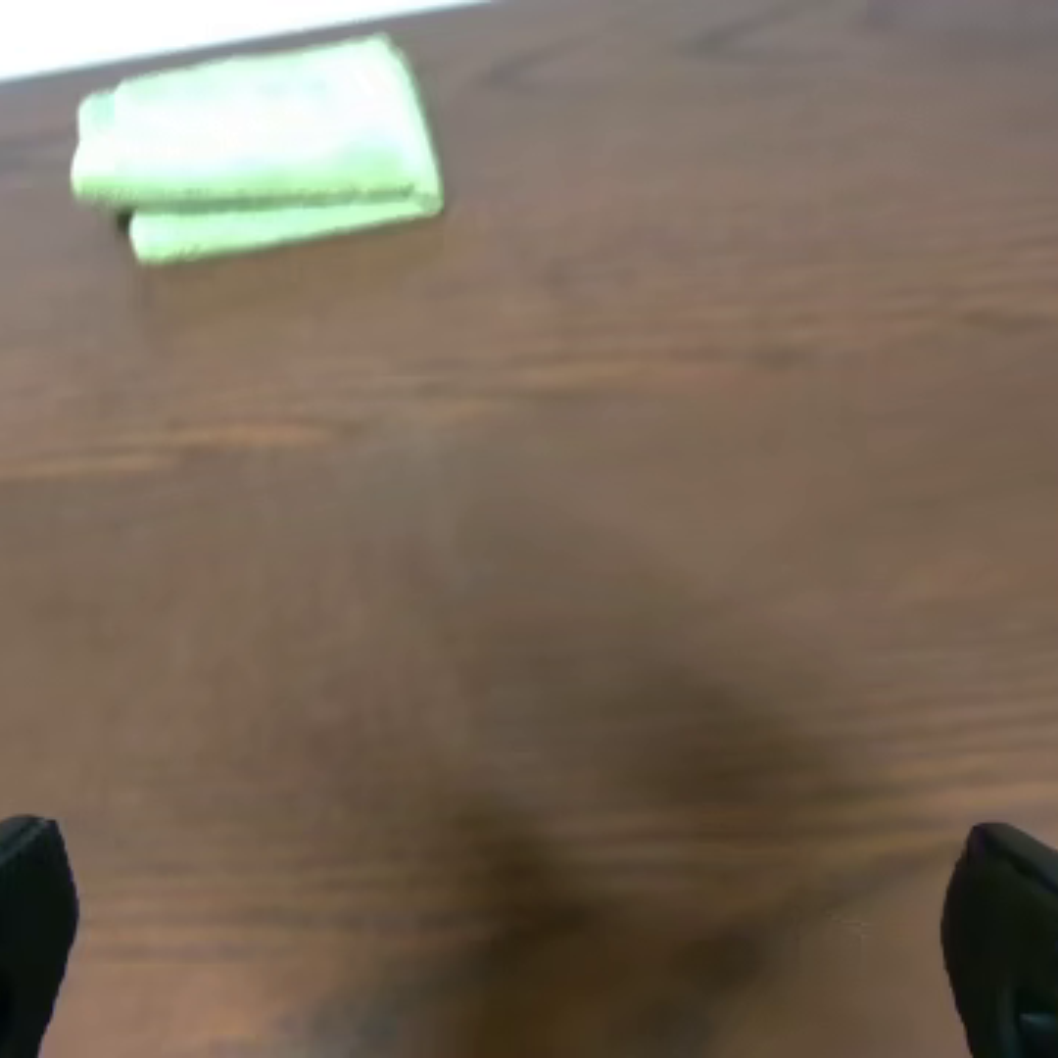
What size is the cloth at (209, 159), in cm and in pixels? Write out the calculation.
Actual size: about 15.7 cm
Opposite edges: (75, 184), (421, 120)
Apparent size = sqrt((421 - 75)^2 + (184 - 120)^2) = 352 px
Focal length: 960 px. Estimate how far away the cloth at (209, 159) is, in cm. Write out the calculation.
Depth = focal length * actual size / apparent size = 960 * 15.7 / 352 = 42.8 cm
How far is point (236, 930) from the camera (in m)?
0.248
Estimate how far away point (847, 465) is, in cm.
32.1
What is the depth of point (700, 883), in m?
0.243
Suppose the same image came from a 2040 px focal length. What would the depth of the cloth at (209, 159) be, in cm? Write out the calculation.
Depth = focal length * actual size / apparent size = 2040 * 15.7 / 352 = 91.0 cm
